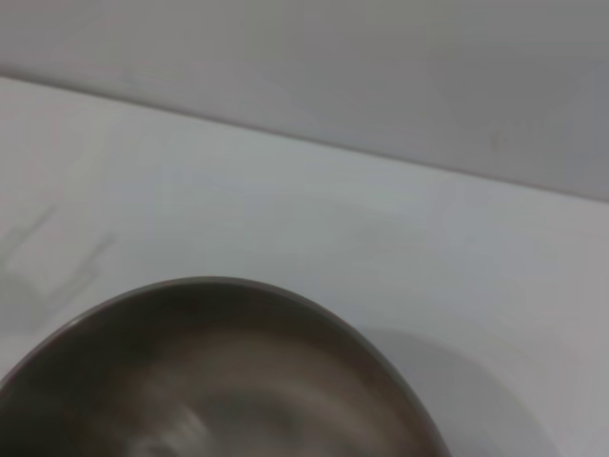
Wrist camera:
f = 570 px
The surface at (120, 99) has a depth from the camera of 54 centimeters.
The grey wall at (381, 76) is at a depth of 38 centimeters.
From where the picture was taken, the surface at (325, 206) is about 41 centimeters away.
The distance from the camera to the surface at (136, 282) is 40 centimeters.
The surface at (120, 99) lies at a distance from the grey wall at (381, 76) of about 28 centimeters.
